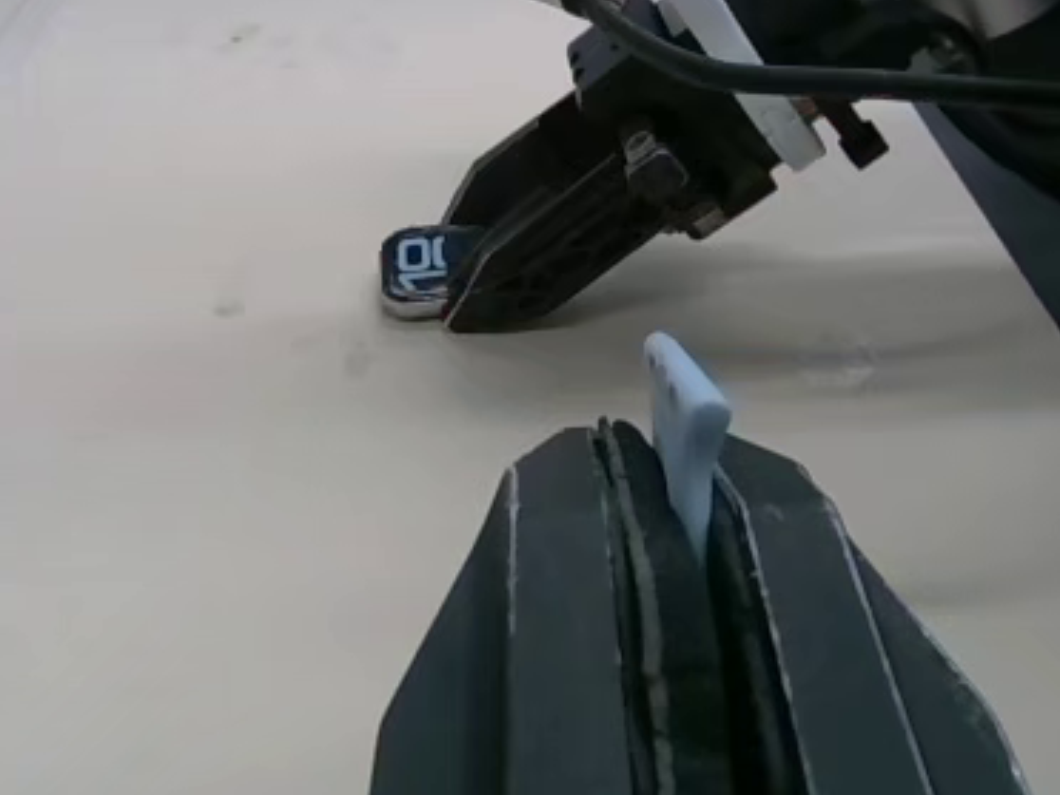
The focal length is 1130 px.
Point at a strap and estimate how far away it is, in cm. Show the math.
Pixel: (679, 420)
Edge pixels: (685, 352), (700, 560)
Span in the image = √((700 − 685)² + (560 − 352)²) = 209 px
True span ≈ 1.4 cm
Distance = focal length × true span ÷ span in the image = 1130 × 1.4 ÷ 209 = 7.6 cm
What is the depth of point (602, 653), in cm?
6.4
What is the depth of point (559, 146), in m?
0.307
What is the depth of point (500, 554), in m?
0.072
